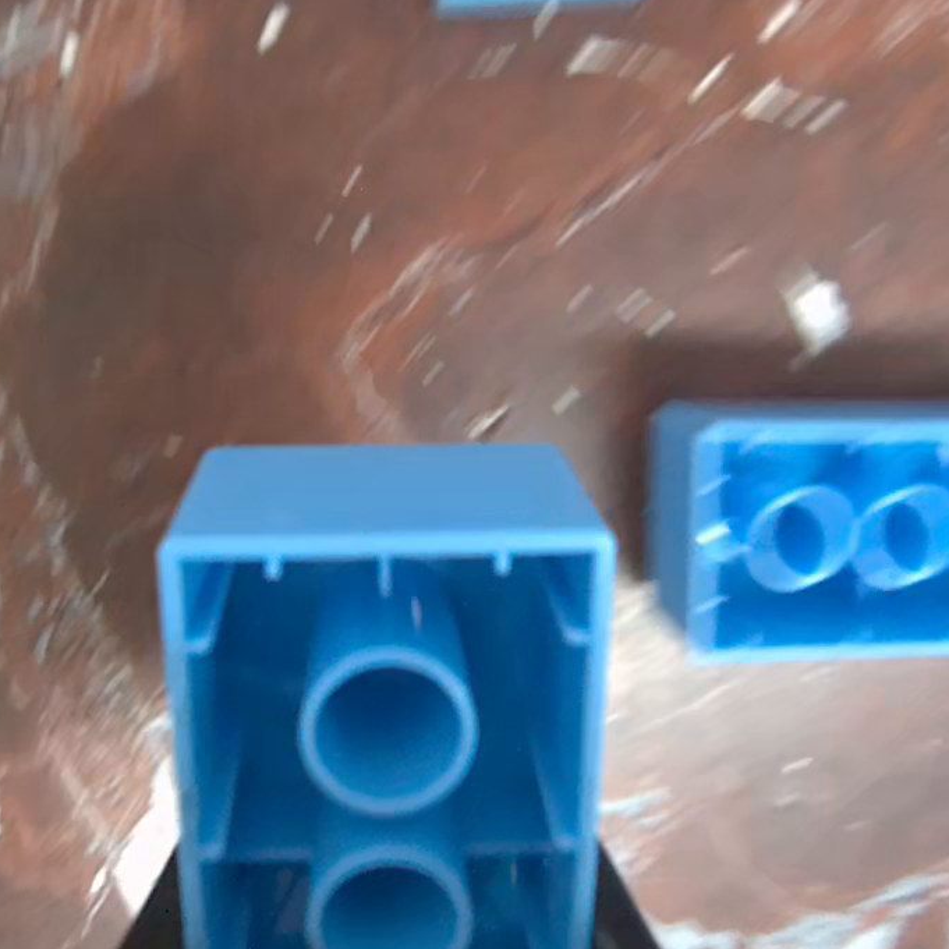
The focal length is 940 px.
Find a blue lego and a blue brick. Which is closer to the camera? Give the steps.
Blue lego: pixel (381, 585), depth ≈ 7.3 cm
Blue brick: pixel (854, 533), depth ≈ 13.6 cm
Compare the depths: 7.3 < 13.6
Closer to the camera: blue lego
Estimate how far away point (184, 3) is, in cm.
14.2
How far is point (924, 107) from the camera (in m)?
0.153
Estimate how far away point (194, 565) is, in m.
0.067
